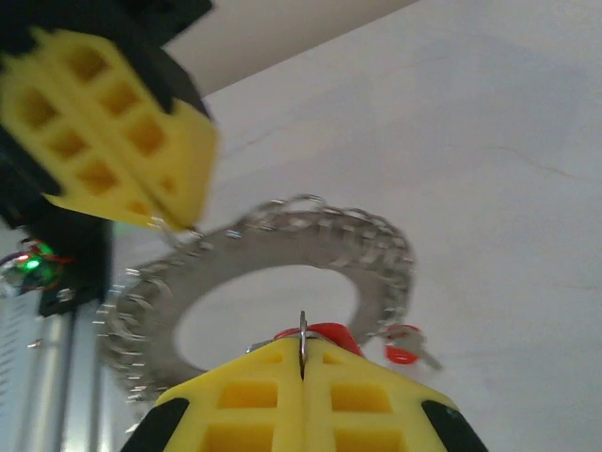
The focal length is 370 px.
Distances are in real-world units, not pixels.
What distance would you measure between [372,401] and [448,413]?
16 mm

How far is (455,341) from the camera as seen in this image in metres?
0.246

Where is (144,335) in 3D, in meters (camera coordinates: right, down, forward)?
(-0.059, 0.042, 0.140)

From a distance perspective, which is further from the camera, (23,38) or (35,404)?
(35,404)

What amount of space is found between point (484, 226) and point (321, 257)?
0.703ft

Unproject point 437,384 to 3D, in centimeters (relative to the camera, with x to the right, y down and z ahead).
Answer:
(8.8, 10.0, 23.2)

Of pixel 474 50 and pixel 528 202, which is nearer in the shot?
pixel 528 202

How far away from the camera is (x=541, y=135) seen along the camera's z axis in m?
0.352

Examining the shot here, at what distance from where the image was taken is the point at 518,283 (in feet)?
0.857

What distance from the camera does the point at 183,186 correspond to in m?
0.115

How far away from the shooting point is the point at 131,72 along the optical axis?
0.102 m

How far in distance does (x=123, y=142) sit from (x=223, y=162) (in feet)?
1.219

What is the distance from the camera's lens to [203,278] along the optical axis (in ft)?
0.441

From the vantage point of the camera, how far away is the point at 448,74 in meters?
0.465

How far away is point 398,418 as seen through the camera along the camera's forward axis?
59 mm

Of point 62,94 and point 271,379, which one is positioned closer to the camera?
point 271,379

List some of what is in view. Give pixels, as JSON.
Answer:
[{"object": "keyring", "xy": [310, 236]}]

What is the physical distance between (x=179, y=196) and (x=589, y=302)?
267 mm
